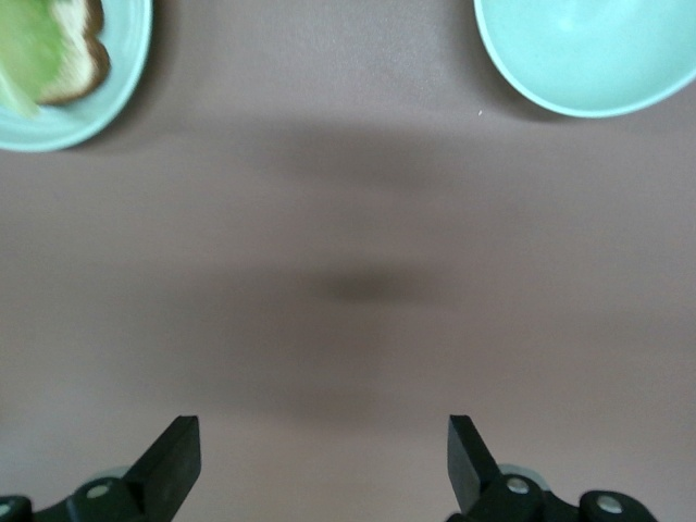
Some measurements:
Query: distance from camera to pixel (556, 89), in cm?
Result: 24.4 cm
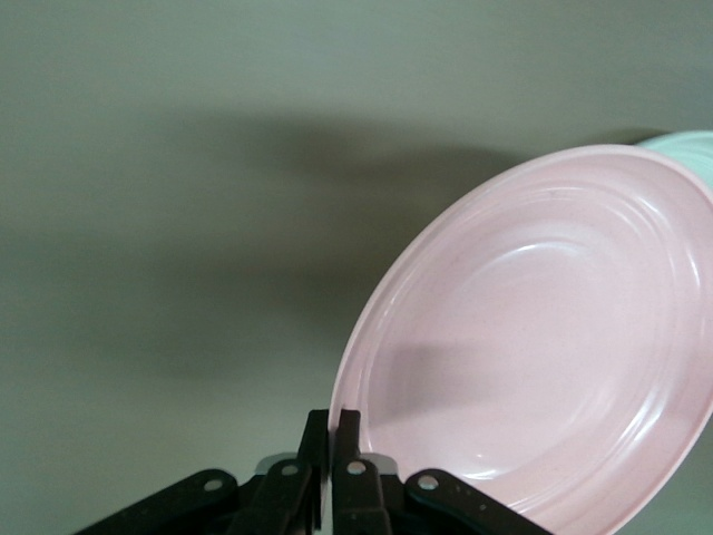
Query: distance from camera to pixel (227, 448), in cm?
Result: 40.1 cm
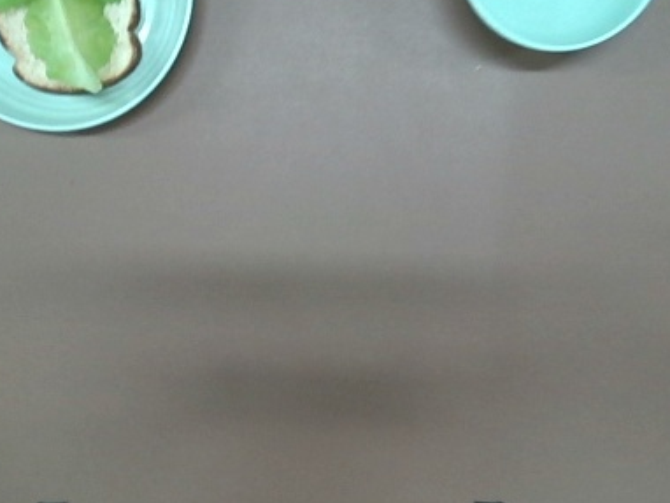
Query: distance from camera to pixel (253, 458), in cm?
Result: 53.7 cm
